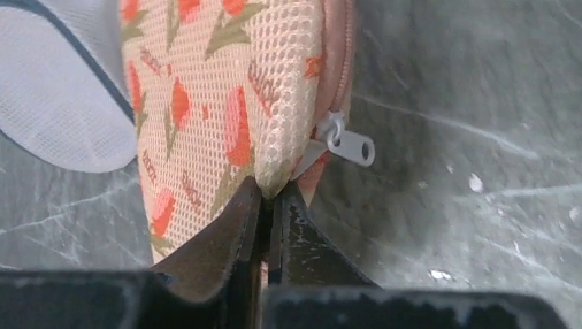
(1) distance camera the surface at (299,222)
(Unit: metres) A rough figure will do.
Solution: 0.11 m, roughly.
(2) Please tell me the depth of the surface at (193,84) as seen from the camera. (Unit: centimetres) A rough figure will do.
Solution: The depth is 18 cm.
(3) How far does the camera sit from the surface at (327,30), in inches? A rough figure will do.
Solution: It's roughly 5 in from the lens.
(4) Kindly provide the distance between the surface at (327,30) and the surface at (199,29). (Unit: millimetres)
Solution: Best guess: 64 mm.
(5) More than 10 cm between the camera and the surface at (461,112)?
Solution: Yes
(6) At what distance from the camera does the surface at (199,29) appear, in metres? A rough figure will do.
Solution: Around 0.17 m.
